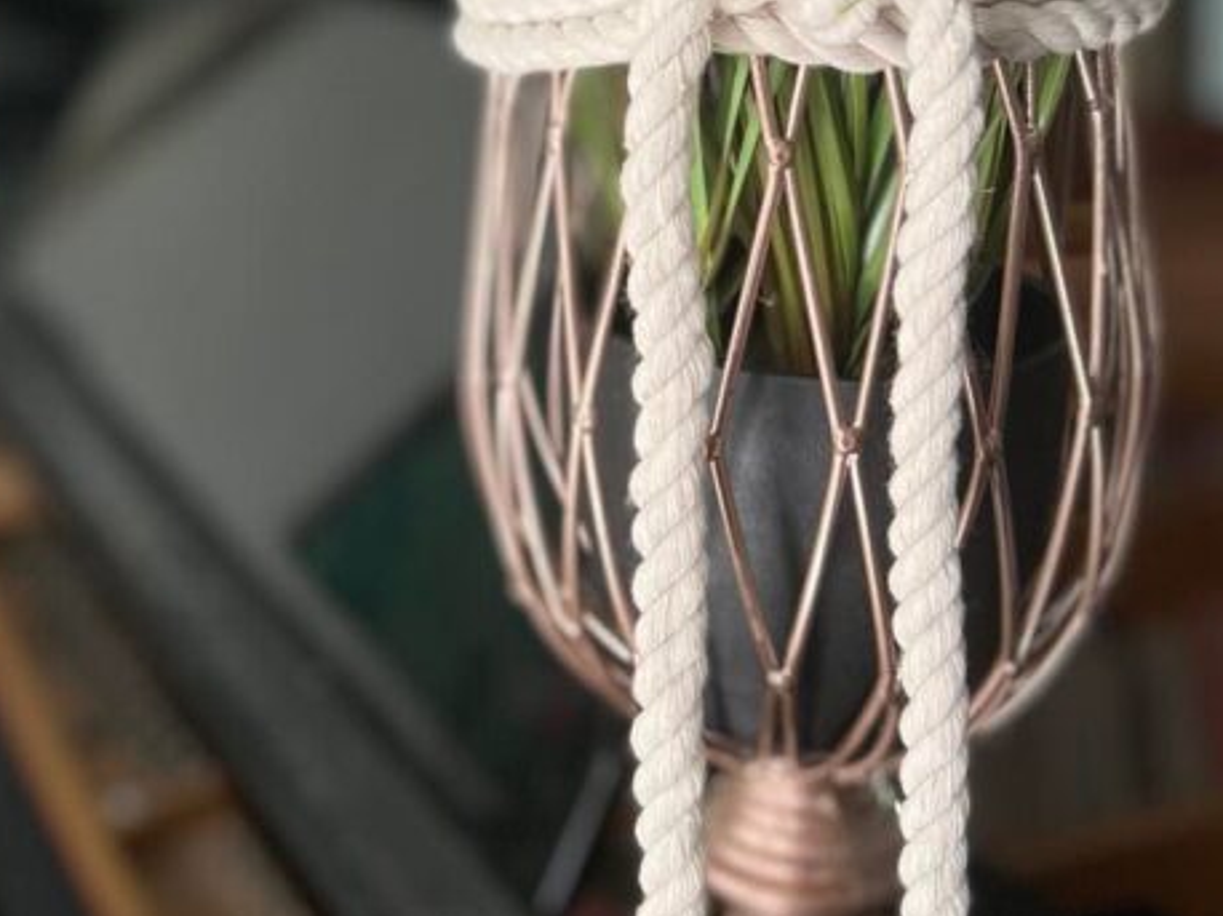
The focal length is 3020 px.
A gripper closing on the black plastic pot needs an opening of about 3 in.
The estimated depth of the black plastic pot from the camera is 22 in.
